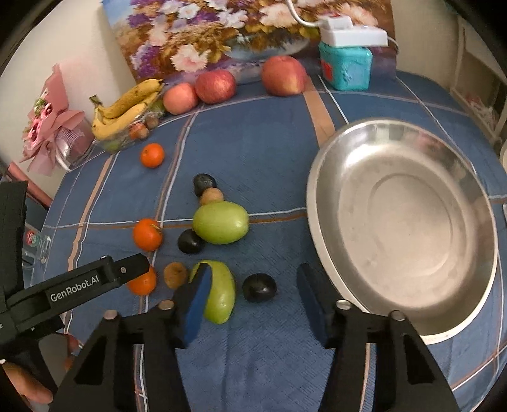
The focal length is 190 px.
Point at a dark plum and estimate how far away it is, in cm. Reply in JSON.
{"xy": [259, 287], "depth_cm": 13.7}
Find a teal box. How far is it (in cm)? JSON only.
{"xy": [345, 68], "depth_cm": 21.3}
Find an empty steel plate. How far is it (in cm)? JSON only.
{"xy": [402, 222], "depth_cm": 14.5}
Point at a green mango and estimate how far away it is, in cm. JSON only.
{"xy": [222, 296], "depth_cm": 13.4}
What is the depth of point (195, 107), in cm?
32.6
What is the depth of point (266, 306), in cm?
14.7
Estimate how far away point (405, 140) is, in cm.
16.4
